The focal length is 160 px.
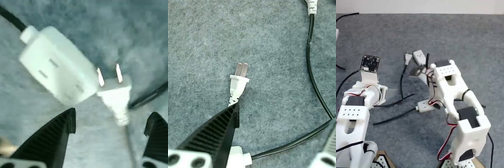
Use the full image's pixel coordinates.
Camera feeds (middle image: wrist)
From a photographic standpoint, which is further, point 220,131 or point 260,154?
point 260,154

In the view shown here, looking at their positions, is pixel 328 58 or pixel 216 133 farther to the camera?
pixel 328 58

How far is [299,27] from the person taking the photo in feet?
0.620

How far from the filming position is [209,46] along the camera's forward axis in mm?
194

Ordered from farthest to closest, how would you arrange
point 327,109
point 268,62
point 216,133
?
point 268,62
point 327,109
point 216,133

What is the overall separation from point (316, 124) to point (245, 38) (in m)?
0.125

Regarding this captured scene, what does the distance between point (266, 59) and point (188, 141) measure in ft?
0.419

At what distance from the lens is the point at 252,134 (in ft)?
0.559

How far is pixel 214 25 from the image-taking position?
7.86 inches

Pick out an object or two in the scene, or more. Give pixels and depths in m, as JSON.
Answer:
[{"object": "white two-prong plug", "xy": [239, 82], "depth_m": 0.165}]

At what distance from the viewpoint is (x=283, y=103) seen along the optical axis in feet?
0.569

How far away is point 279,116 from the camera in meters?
0.171

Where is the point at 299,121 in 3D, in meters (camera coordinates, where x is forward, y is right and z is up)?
(0.169, 0.050, -0.039)

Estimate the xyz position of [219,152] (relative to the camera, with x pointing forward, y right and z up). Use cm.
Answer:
(8.3, -1.7, -3.6)

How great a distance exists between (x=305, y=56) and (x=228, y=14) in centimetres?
10.9

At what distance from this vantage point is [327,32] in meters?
0.185

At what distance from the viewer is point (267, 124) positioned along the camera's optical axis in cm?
17.1

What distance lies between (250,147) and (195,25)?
0.533 feet
